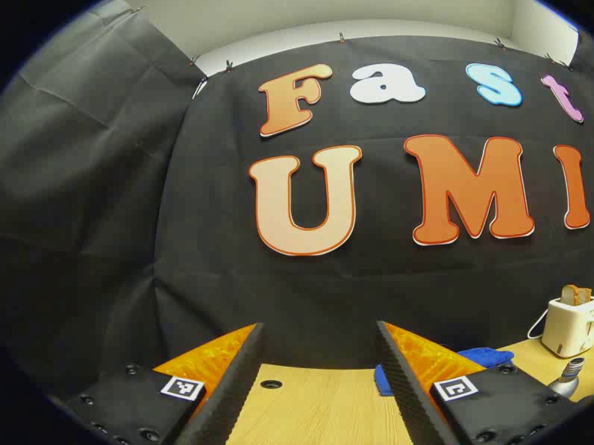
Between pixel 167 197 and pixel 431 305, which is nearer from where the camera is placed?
pixel 431 305

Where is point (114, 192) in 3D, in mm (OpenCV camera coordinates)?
(-509, -94, 516)

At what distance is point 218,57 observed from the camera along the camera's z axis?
959 mm

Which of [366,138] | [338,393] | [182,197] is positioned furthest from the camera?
[182,197]

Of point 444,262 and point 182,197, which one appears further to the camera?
point 182,197

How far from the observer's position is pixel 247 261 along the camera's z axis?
2.114 ft

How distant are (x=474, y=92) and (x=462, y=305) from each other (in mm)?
727

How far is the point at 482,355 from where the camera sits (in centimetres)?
37.7

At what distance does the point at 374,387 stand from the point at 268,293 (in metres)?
0.402

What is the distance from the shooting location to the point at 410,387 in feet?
0.214

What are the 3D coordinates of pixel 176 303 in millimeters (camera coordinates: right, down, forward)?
(-376, 279, 631)

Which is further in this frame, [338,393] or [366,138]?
[366,138]

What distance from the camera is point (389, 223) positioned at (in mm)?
548

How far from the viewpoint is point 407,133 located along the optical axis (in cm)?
56.0

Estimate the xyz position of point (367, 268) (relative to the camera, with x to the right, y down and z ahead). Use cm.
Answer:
(17.1, 12.9, 55.5)

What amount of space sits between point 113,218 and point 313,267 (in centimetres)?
56.8

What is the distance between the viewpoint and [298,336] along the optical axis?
0.591 meters

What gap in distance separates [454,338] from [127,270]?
0.915 m

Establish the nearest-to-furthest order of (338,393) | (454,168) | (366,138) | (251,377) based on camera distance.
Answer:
(251,377)
(338,393)
(454,168)
(366,138)

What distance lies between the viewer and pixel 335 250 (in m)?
0.581

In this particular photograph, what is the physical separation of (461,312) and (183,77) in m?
1.433

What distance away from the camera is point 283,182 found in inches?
25.60

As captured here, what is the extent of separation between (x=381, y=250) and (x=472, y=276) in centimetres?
25.3
